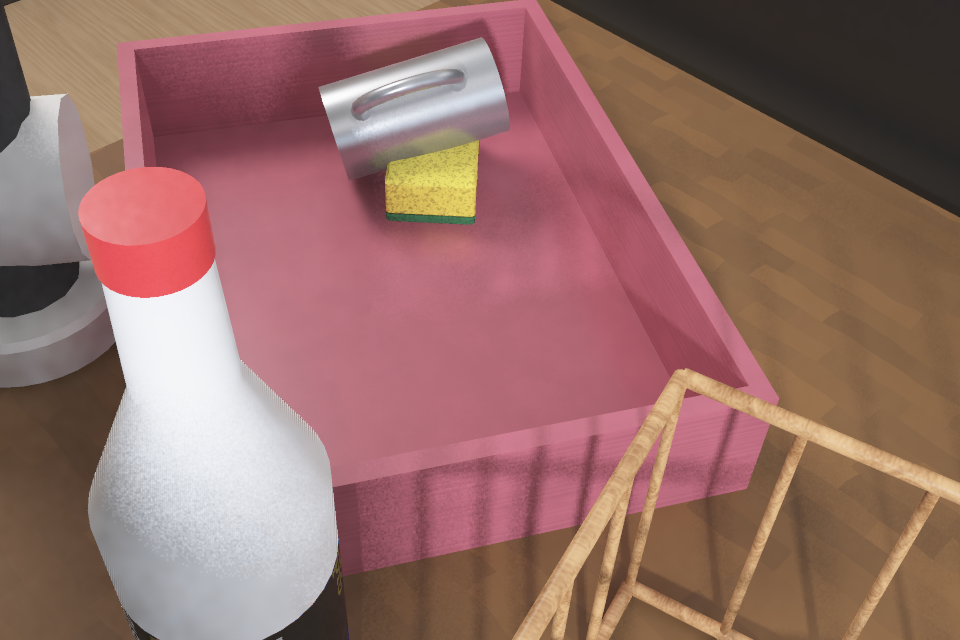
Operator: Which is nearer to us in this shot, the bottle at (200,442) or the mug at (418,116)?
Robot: the bottle
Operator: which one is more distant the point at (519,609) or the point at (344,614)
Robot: the point at (519,609)
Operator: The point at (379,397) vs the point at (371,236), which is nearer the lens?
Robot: the point at (379,397)
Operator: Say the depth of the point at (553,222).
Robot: 72.1 cm
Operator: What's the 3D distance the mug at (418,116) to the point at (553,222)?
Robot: 11.6 cm
